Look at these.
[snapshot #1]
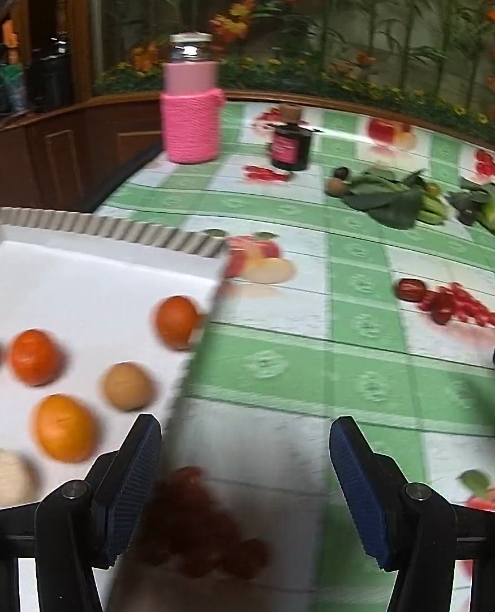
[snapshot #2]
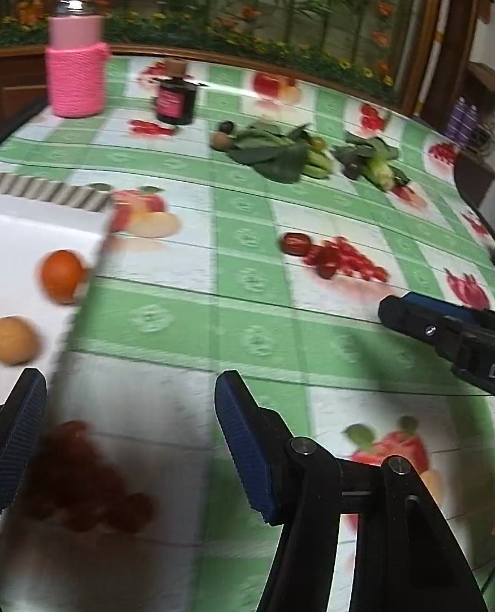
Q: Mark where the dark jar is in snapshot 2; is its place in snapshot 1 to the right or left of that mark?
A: right
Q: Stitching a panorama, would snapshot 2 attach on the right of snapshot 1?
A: yes
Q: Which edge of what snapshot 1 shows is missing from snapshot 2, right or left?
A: left
